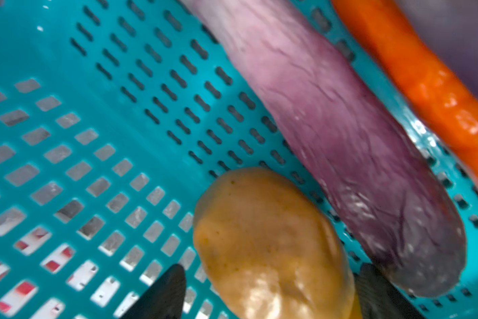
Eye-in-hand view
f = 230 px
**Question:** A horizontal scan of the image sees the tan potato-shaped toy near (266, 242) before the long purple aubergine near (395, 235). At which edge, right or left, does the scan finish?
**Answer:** right

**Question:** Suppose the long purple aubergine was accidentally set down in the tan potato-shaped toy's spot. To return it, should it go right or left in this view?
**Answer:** right

